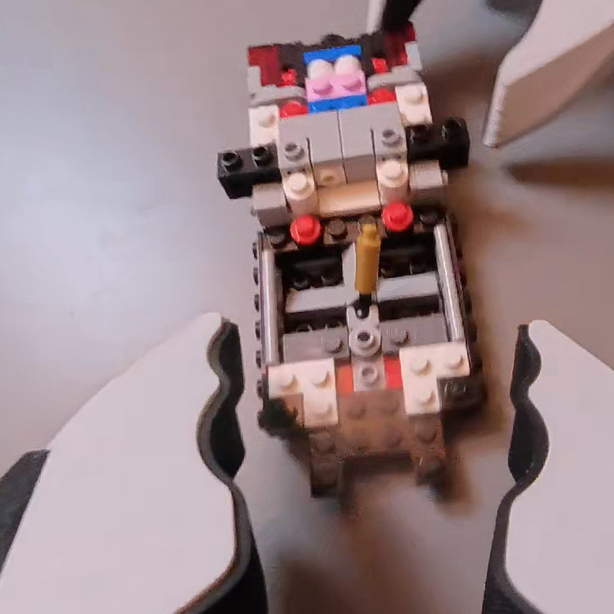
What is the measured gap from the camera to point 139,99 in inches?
8.67

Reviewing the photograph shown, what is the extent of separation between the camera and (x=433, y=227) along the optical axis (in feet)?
0.539

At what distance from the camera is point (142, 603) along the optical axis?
0.068m

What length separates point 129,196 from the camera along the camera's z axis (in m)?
0.203

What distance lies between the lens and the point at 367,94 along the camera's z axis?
0.585 feet

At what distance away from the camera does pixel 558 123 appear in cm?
18.7

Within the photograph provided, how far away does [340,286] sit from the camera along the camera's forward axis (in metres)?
0.166
